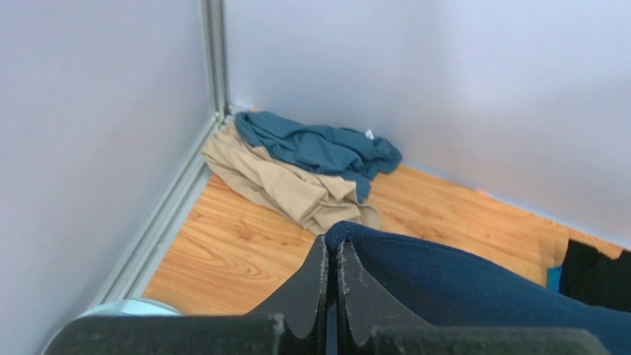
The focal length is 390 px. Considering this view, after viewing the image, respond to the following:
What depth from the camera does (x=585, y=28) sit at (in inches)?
19.97

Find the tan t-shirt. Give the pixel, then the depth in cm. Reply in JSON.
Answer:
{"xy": [280, 183], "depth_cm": 66.9}

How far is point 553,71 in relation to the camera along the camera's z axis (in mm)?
568

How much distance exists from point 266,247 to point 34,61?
0.421 metres

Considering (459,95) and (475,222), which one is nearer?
(459,95)

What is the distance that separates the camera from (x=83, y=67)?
0.447 meters

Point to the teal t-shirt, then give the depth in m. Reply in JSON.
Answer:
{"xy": [316, 148], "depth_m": 0.732}

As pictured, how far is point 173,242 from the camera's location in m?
0.666

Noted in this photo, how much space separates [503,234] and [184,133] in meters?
0.668

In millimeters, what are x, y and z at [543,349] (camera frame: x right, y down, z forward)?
(19, 14, 30)

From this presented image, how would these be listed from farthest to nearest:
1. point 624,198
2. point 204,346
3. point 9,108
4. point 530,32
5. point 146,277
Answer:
point 624,198, point 146,277, point 530,32, point 9,108, point 204,346

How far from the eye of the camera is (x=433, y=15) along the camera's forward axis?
0.565m

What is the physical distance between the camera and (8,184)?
1.315 ft

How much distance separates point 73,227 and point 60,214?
0.038 metres

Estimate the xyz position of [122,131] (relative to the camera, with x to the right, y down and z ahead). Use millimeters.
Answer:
(-271, -64, 559)

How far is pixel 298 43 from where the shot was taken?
0.683 m

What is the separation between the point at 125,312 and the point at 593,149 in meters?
0.780

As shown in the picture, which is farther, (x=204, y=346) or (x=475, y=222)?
(x=475, y=222)

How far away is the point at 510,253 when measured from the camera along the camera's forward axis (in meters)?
0.752
